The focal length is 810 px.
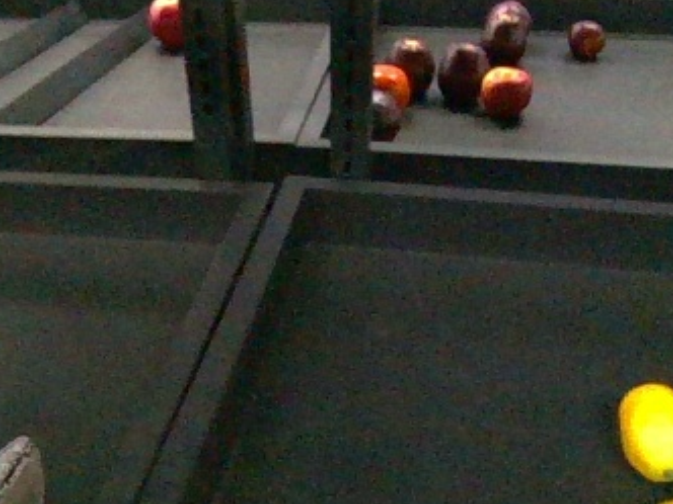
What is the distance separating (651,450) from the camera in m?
0.607

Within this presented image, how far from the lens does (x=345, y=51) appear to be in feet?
2.810

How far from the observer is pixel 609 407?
2.252 feet

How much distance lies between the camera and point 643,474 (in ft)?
2.029

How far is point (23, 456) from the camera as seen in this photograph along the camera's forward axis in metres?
0.091

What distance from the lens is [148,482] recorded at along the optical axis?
51.7 centimetres

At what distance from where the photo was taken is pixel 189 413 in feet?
1.896

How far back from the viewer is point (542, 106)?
125.4 cm

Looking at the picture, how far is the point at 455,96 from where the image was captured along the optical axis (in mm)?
1244
